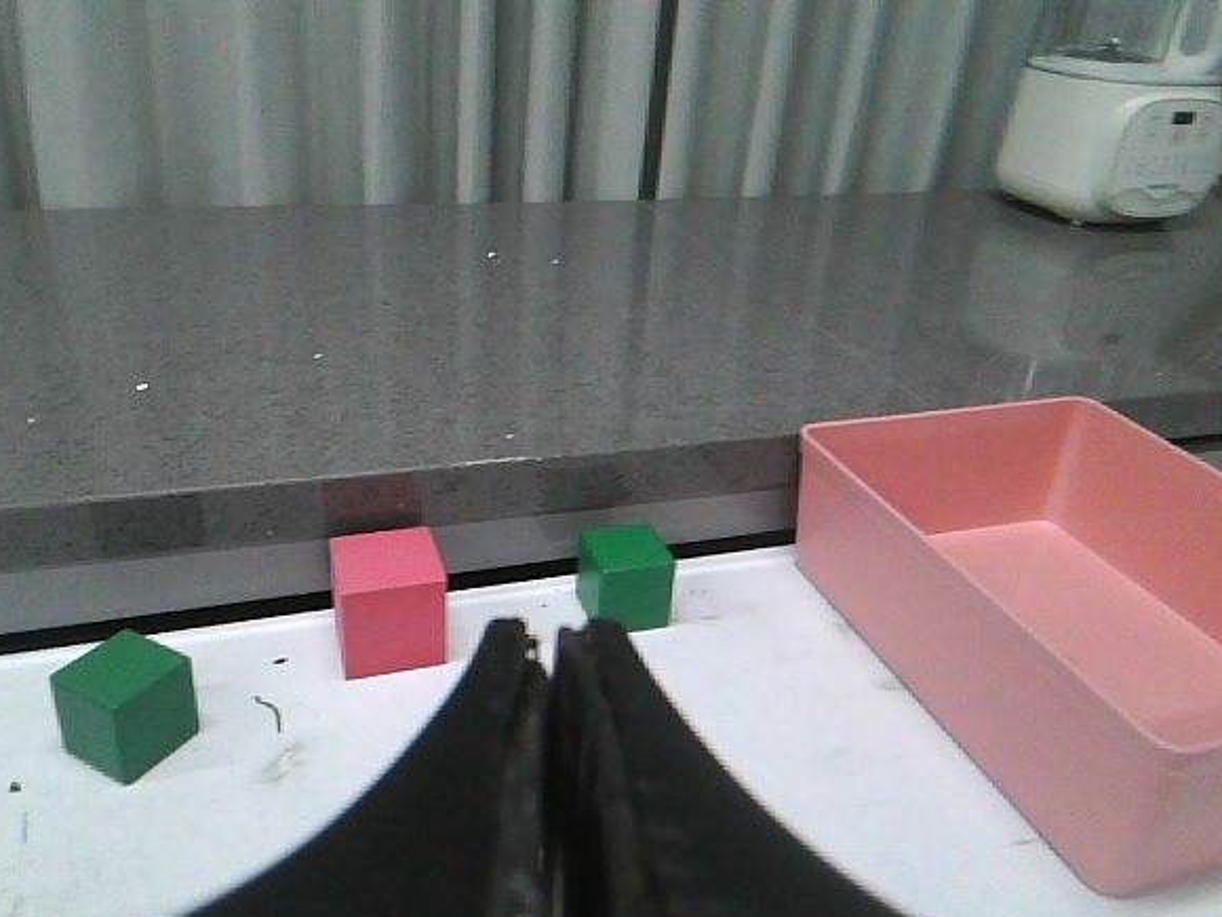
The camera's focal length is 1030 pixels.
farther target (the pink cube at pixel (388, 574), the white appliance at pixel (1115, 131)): The white appliance
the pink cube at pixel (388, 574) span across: 60 mm
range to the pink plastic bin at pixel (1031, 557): 745 mm
